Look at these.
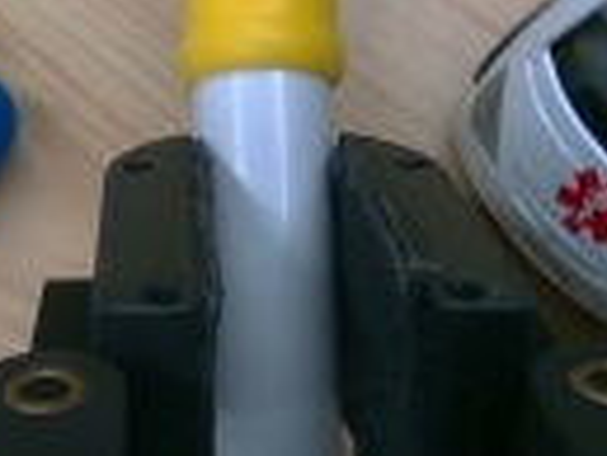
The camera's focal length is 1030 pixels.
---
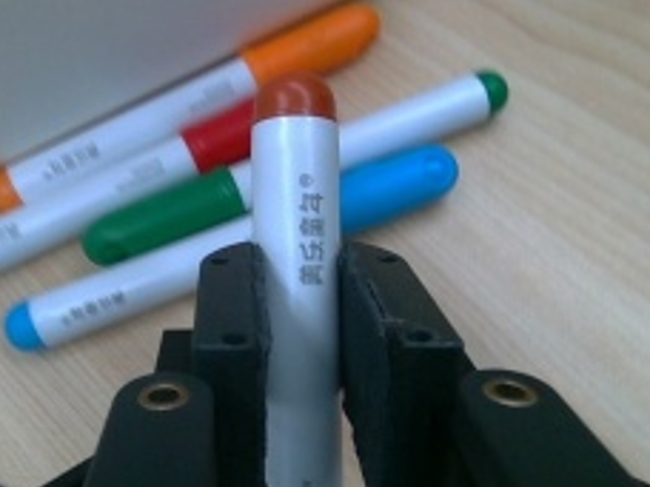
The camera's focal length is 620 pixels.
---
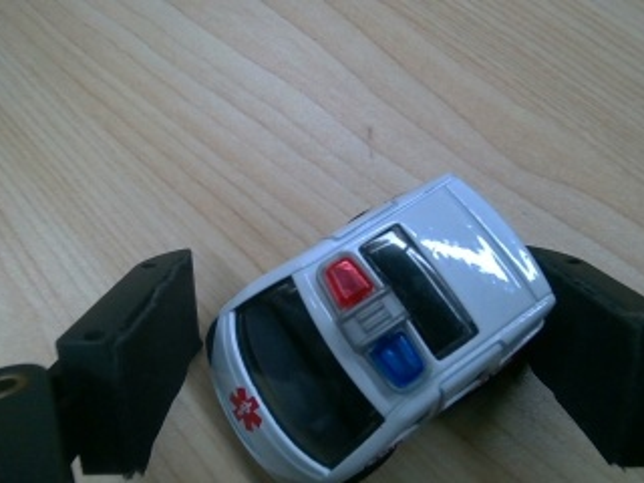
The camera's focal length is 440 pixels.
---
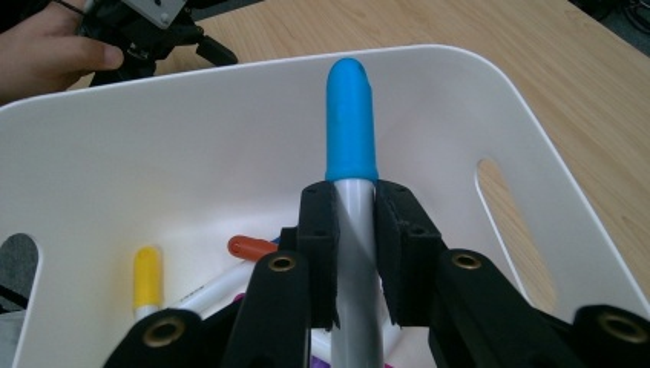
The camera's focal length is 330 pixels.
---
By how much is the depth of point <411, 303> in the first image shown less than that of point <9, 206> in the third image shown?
3.7 centimeters
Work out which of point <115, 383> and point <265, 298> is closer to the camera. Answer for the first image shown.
Point <115, 383>
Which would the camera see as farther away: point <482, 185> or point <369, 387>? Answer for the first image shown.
Point <482, 185>
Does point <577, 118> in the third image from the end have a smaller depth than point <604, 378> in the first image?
No
